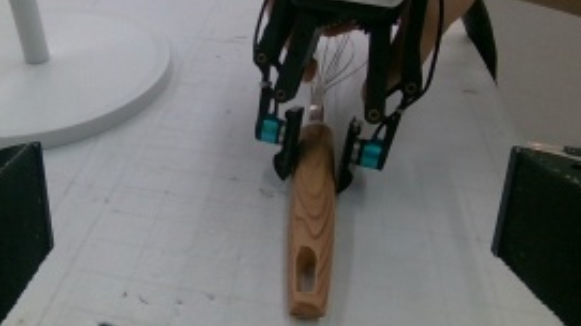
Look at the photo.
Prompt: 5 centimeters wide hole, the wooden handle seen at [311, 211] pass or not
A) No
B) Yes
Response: B)

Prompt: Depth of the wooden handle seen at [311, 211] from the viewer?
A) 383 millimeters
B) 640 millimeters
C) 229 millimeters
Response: C)

